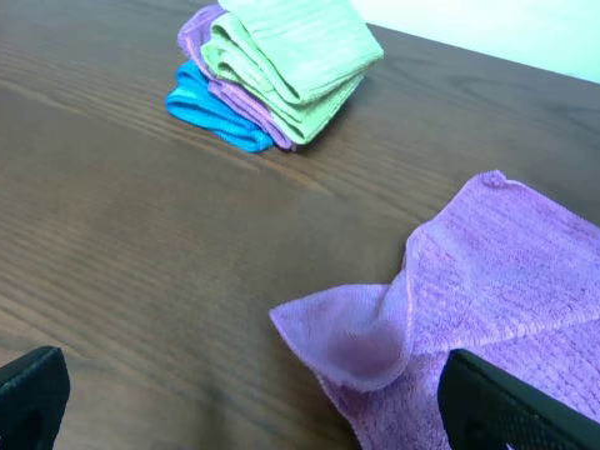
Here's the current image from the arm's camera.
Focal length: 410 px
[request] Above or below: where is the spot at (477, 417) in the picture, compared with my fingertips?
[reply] below
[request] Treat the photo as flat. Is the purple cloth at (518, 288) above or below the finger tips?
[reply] above
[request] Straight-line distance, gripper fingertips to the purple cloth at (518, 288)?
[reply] 228 mm
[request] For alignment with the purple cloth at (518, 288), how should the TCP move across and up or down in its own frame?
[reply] right by 167 mm / down by 72 mm
